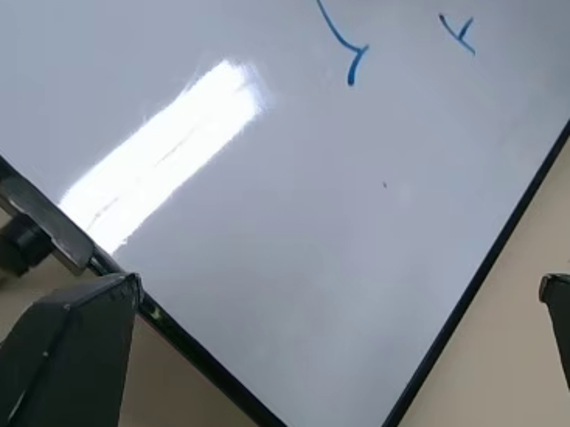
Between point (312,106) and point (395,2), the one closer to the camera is point (312,106).
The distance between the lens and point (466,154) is 248 millimetres.
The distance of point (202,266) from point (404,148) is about 95 millimetres.
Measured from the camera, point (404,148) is 235 millimetres away.
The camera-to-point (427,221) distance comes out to 229 millimetres.
